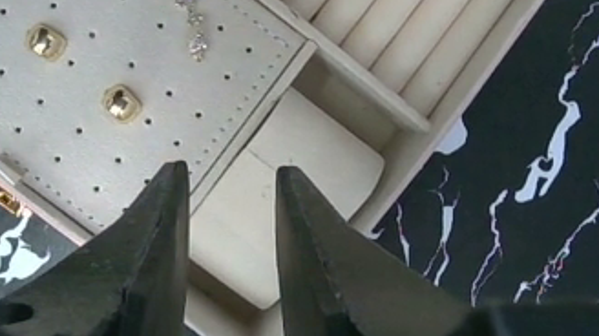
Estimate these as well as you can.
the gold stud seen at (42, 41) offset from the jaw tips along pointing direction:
0.085 meters
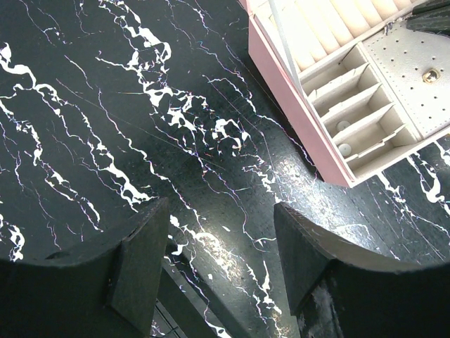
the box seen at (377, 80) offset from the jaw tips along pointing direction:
0.125 meters
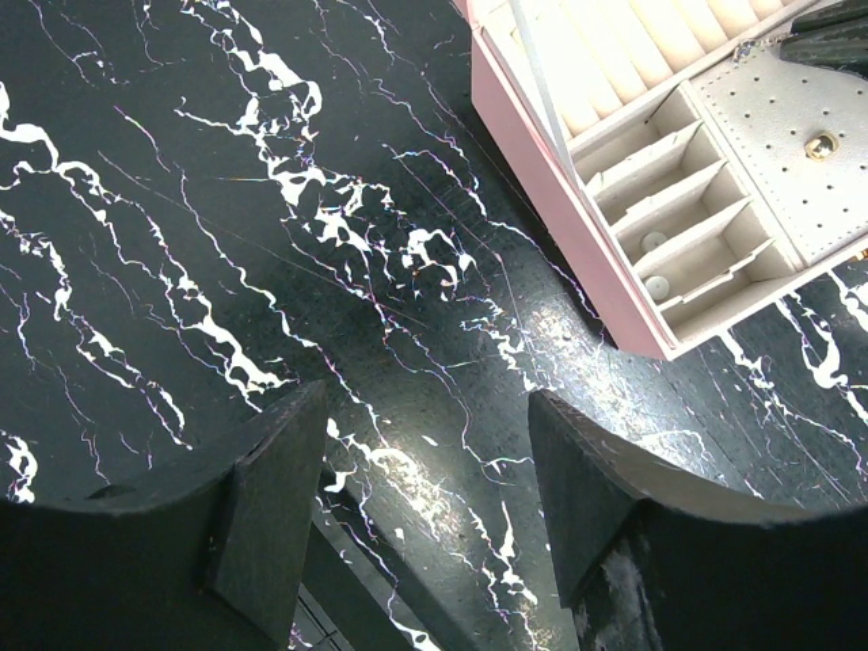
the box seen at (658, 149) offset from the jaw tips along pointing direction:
0.132 meters
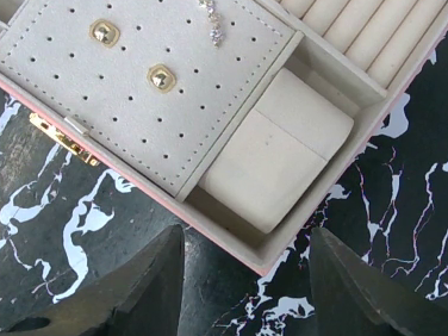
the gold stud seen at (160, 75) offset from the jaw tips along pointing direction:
0.091 meters
